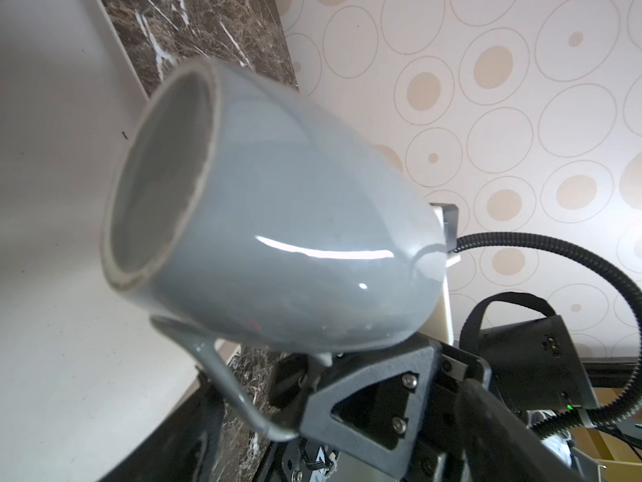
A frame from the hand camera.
Depth estimate for the spot at pixel (330, 76), please.
(a) 522 millimeters (b) 266 millimeters (c) 373 millimeters
-> a
What's the 3D distance the spot at pixel (466, 103) to the spot at pixel (73, 303)?
(a) 563 millimeters (b) 314 millimeters
-> a
Let me know whether the spot at pixel (477, 139) is farther from the camera than 700 millimeters.
(a) No (b) Yes
-> a
Guess how far the spot at pixel (73, 303) is from the lens.
(a) 339 millimeters (b) 157 millimeters
-> b
Less than 60 millimeters between the lens and the spot at pixel (45, 421)?
(a) Yes (b) No
-> b
